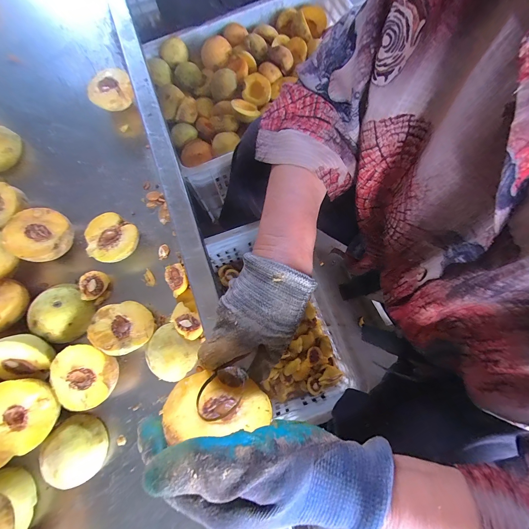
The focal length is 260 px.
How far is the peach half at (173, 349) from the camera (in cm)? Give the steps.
Endpoints: (182, 336), (157, 377)
Actual size ≈ 5.6 cm
Size in the image = √((182 - 157)² + (377 - 336)²) = 48 px
Depth = focal length × actual size / size in the image = 260 × 5.6 / 48 = 30.3 cm
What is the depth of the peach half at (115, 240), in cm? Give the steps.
Endpoints: (84, 237), (139, 237)
Actual size ≈ 7.1 cm
Size in the image = 139 - 84 = 55 px
Depth = focal length × actual size / size in the image = 260 × 7.1 / 55 = 33.6 cm
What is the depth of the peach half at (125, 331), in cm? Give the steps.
Endpoints: (87, 329), (155, 328)
Actual size ≈ 8.0 cm
Size in the image = √((155 - 87)² + (329 - 328)²) = 68 px
Depth = focal length × actual size / size in the image = 260 × 8.0 / 68 = 30.6 cm
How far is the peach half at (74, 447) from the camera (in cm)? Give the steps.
Endpoints: (74, 414), (74, 487)
Actual size ≈ 7.9 cm
Size in the image = 487 - 414 = 73 px
Depth = focal length × actual size / size in the image = 260 × 7.9 / 73 = 28.1 cm
